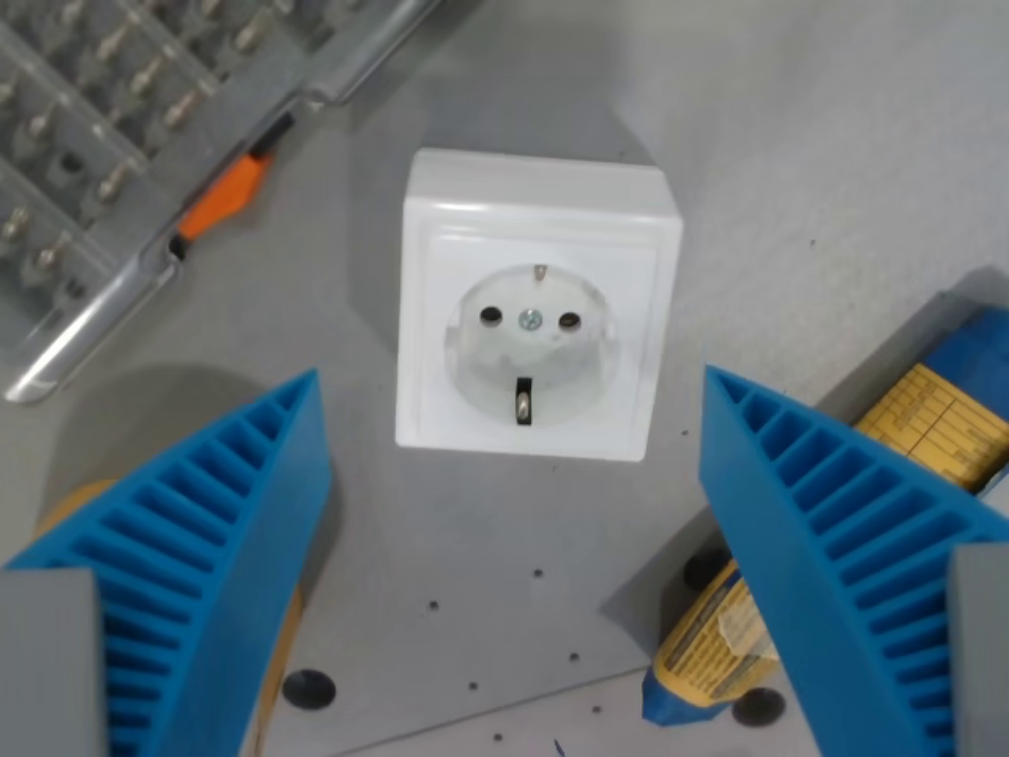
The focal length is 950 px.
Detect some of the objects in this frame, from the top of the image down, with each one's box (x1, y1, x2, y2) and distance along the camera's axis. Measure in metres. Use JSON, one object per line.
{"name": "metal bit case", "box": [0, 0, 438, 402], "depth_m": 0.223}
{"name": "white power socket", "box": [396, 150, 683, 461], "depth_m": 0.227}
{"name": "yellow blue glue tube", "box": [643, 560, 779, 725], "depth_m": 0.281}

